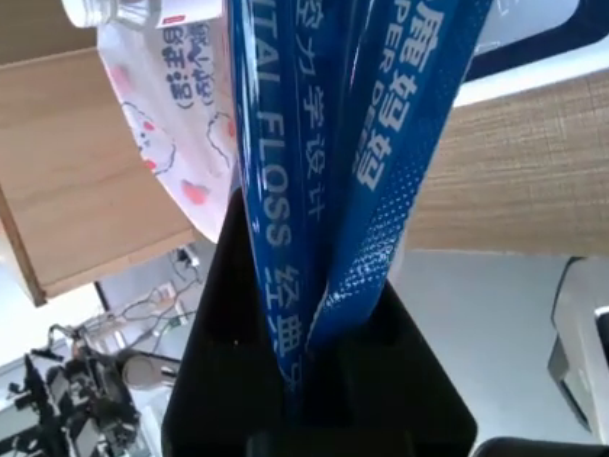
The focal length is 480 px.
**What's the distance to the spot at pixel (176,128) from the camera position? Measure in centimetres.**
47.9 cm.

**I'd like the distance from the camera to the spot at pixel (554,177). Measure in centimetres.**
31.1 cm.

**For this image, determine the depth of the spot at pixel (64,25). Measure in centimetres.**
65.5 cm.

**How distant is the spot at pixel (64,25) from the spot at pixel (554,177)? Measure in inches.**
26.4 in.

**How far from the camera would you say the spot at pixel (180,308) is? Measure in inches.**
116.9 in.

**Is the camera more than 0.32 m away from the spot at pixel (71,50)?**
Yes.

